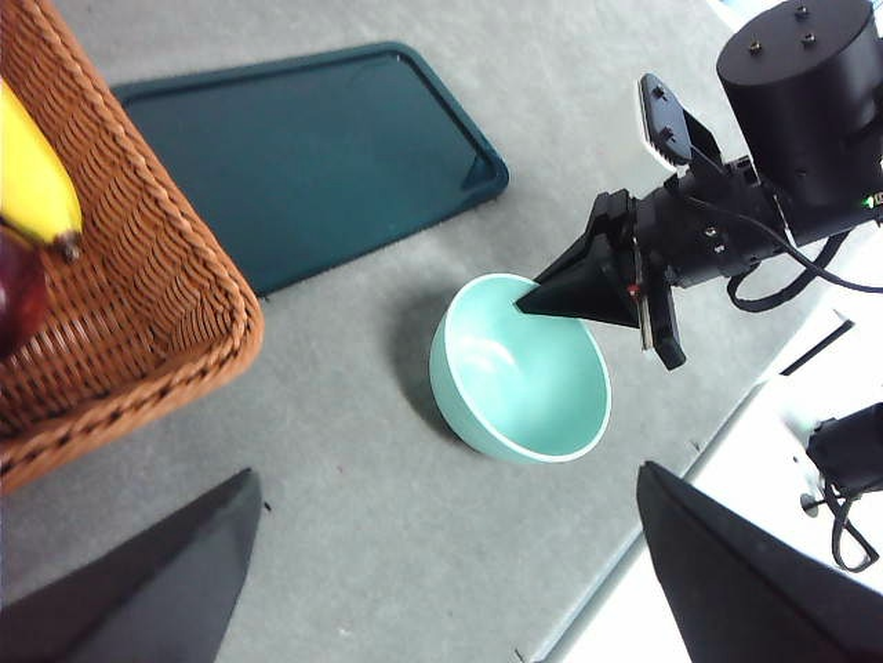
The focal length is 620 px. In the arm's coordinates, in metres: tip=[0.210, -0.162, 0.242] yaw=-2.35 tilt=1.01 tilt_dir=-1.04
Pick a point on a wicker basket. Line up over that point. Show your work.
Wicker basket: pixel (155, 321)
Spot straight below the gripper: (272, 648)
Offset right in the picture ≈ -0.087 m
Offset up in the picture ≈ 0.144 m
Picture right, in the arm's axes = (cos(yaw), sin(yaw)) = (cos(-2.35), sin(-2.35)) = (-0.703, -0.711)
Picture up, in the arm's axes = (-sin(yaw), cos(yaw)) = (0.711, -0.703)
Move = offset right * picture right + offset up * picture up = -0.087 * (-0.703, -0.711) + 0.144 * (0.711, -0.703) = (0.164, -0.039) m
Target = tip + move = (0.210, -0.162) + (0.164, -0.039) = (0.374, -0.201) m
Length of the move = sqrt(0.164^2 + (-0.039)^2) = 0.169 m
Lined up to begin with (within 0.02 m)? 0.169 >= 0.02, so no
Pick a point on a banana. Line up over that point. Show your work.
Banana: pixel (37, 194)
Spot straight below the gripper: (272, 648)
Offset right in the picture ≈ -0.145 m
Offset up in the picture ≈ 0.173 m
Picture right, in the arm's axes = (cos(yaw), sin(yaw)) = (cos(-2.35), sin(-2.35)) = (-0.703, -0.711)
Picture up, in the arm's axes = (-sin(yaw), cos(yaw)) = (0.711, -0.703)
Move = offset right * picture right + offset up * picture up = -0.145 * (-0.703, -0.711) + 0.173 * (0.711, -0.703) = (0.225, -0.019) m
Target = tip + move = (0.210, -0.162) + (0.225, -0.019) = (0.435, -0.181) m
Length of the move = sqrt(0.225^2 + (-0.019)^2) = 0.226 m
Lined up to begin with (within 0.02 m)? 0.226 >= 0.02, so no
